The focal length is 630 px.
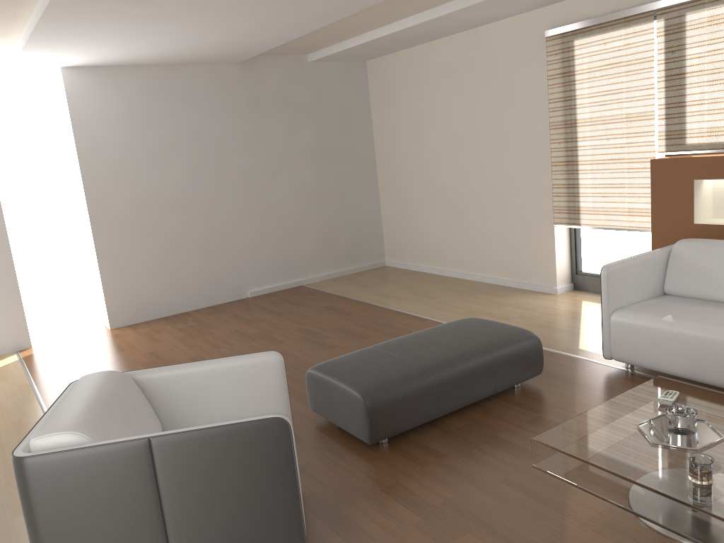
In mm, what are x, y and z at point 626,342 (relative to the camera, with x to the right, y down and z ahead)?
(1588, 426, 3761)

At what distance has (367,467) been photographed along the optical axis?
303 cm

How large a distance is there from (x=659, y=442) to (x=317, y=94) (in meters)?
5.77

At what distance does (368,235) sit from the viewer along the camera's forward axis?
782cm

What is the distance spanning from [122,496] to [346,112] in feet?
19.8

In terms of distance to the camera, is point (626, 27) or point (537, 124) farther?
point (537, 124)

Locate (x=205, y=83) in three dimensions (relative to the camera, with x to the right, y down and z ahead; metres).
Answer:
(-1.62, -1.95, 6.49)

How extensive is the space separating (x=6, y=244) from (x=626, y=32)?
5.50 m

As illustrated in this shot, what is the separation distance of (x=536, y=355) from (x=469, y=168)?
3.13 meters

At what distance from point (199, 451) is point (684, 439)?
180 centimetres

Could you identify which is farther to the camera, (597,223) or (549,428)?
(597,223)

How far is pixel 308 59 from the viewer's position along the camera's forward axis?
23.3 ft

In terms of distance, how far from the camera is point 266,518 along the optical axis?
2.17 meters

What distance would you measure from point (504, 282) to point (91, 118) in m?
4.30

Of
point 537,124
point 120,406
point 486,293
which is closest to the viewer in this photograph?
point 120,406

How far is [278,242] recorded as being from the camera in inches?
281

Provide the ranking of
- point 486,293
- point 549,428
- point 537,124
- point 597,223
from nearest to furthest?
point 549,428 < point 597,223 < point 537,124 < point 486,293

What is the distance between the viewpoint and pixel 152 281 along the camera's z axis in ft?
21.0

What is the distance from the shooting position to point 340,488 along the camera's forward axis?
288cm

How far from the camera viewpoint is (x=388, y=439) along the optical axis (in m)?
3.30

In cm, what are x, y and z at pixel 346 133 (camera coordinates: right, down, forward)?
(-19, -165, 749)

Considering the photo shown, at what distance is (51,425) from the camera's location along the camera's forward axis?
213cm

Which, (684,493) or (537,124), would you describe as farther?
(537,124)
